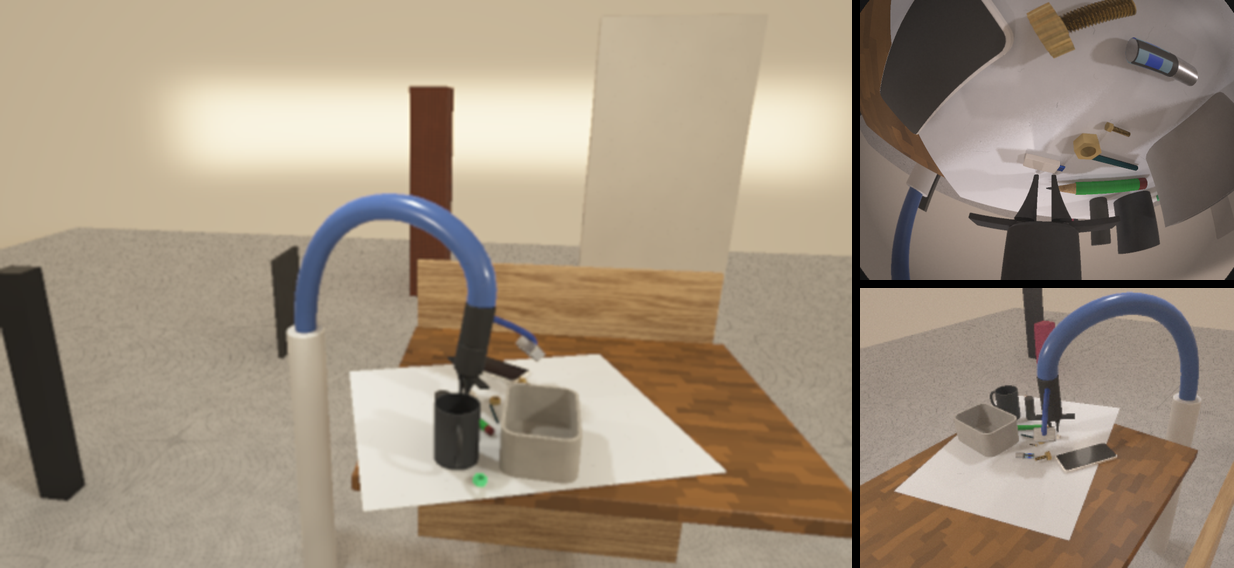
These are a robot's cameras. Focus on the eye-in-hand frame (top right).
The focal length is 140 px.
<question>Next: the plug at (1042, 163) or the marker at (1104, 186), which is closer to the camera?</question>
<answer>The plug</answer>
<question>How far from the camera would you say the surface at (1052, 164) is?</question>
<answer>Around 12.5 centimetres</answer>
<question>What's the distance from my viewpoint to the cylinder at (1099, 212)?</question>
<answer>Around 17.9 centimetres</answer>
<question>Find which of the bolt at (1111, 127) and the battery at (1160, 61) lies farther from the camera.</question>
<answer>The bolt</answer>
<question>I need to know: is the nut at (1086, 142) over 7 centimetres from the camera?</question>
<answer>Yes</answer>
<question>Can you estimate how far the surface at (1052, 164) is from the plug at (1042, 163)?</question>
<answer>Around 0.8 centimetres</answer>
